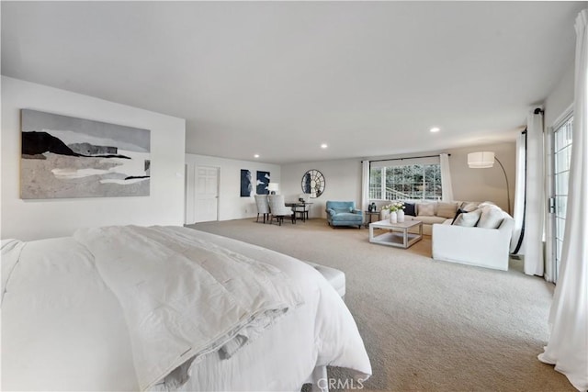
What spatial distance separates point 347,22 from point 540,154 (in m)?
3.21

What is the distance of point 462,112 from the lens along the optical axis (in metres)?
3.38

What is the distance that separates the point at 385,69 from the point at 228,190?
22.6 feet

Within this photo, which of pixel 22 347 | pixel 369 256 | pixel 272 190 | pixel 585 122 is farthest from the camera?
pixel 272 190

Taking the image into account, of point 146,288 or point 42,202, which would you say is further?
point 42,202

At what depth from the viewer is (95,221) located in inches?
114

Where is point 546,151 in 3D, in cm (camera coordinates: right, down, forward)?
(323, -57, 292)

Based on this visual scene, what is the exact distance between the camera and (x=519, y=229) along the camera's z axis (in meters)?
3.97

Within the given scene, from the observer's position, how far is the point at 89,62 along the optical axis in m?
2.12

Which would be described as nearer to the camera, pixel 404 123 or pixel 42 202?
pixel 42 202

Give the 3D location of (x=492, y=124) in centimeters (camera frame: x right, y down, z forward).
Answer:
(346, -125, 397)

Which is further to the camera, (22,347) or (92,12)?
(92,12)

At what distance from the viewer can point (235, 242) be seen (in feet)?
6.05

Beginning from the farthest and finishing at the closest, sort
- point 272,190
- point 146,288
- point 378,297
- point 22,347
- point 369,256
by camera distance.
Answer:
point 272,190 > point 369,256 > point 378,297 > point 146,288 > point 22,347

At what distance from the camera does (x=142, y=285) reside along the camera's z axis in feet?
3.24

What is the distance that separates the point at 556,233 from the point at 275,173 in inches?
324

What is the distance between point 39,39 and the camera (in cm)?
181

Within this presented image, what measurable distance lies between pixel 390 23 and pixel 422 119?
2.54 metres

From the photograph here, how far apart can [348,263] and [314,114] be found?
2366mm

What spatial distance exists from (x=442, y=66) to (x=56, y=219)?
4.45m

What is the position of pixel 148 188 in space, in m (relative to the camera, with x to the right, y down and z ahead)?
(-2.11, -0.11, 3.30)

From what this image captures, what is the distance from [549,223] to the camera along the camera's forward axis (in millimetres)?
2752

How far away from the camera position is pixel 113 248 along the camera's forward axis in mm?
1536
